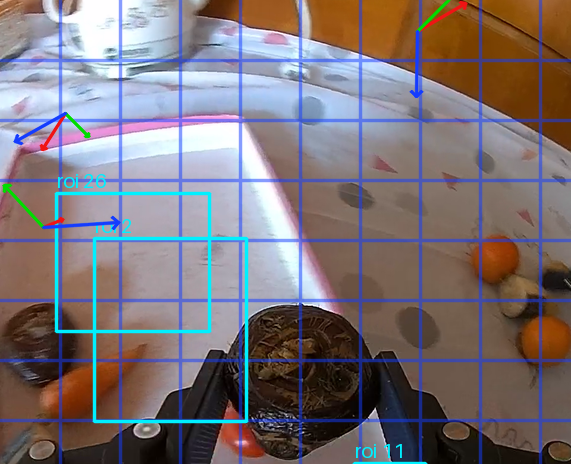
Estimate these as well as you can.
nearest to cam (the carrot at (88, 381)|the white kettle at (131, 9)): the carrot
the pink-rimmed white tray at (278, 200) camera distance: 23 centimeters
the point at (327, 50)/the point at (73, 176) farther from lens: the point at (327, 50)
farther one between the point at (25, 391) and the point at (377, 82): the point at (377, 82)
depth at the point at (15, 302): 17 centimeters
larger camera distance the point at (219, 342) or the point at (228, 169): the point at (228, 169)
